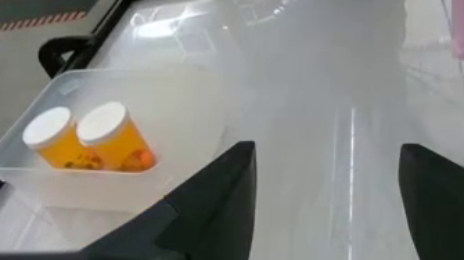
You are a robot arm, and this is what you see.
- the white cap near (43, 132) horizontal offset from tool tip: Left by 23.0cm
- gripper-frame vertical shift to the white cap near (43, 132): Down by 12.1cm
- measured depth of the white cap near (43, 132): 39.7cm
